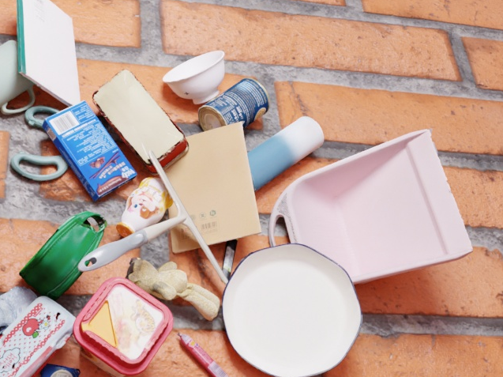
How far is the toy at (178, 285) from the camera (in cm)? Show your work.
Opposite edges: (129, 262), (219, 308)
Real span ≈ 15.5 cm
Span in pixels = √((219 − 129)² + (308 − 262)²) = 101 px
Focal length ≈ 720 px
Depth = focal length × real span / span in pixels = 720 × 15.5 / 101 = 110.5 cm
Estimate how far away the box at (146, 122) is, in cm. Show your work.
Opposite edges: (107, 82), (174, 161)
Real span ≈ 17.5 cm
Span in pixels = √((174 − 107)² + (161 − 82)²) = 104 px
Depth = focal length × real span / span in pixels = 720 × 17.5 / 104 = 121.2 cm
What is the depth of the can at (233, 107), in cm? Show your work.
Opposite edges: (201, 128), (264, 88)
Real span ≈ 13.3 cm
Span in pixels = √((264 − 201)² + (128 − 88)²) = 75 px
Depth = focal length × real span / span in pixels = 720 × 13.3 / 75 = 127.7 cm
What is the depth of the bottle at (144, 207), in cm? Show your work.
Opposite edges: (116, 227), (172, 201)
Real span ≈ 9.9 cm
Span in pixels = √((172 − 116)² + (227 − 201)²) = 62 px
Depth = focal length × real span / span in pixels = 720 × 9.9 / 62 = 115.0 cm
